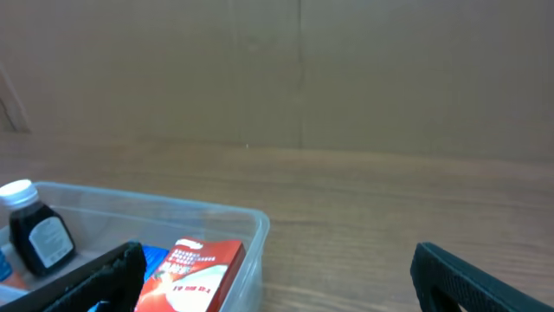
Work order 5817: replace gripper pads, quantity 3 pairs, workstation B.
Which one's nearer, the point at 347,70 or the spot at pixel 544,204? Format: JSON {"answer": "spot at pixel 544,204"}
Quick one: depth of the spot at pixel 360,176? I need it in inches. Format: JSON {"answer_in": 20.5}
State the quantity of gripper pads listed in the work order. The work order lists 3 pairs of gripper pads.
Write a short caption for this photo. A clear plastic bin with a few packaged items sits on a wooden surface.
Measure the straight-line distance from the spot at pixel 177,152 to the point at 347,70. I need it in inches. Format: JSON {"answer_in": 16.5}
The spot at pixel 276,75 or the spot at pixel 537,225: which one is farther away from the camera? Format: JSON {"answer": "spot at pixel 276,75"}
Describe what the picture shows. A translucent plastic bin holding a dark bottle with a white cap, a red box and something blue stands at the left of a brown wooden surface, with two dark gripper fingers at the bottom edge and a plain brownish backdrop behind.
